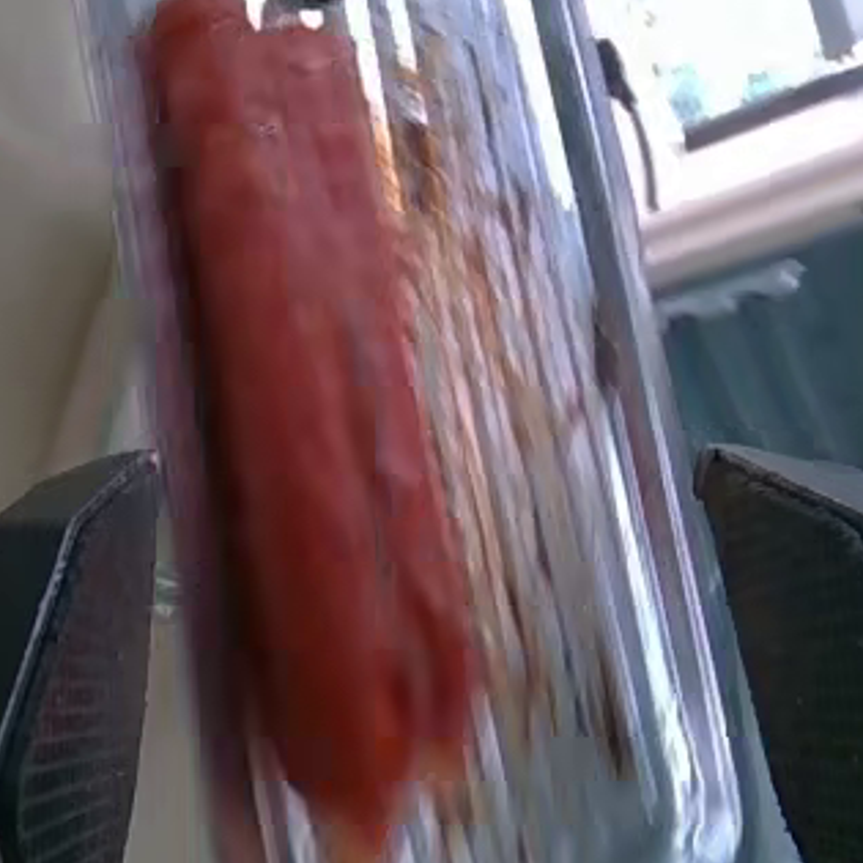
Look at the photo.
(1) What's the real length of the red sausages, longest dimension in centimeters? Number only.
Solution: 9
(2) is the red sausages thinner than 1 cm across
Solution: nope
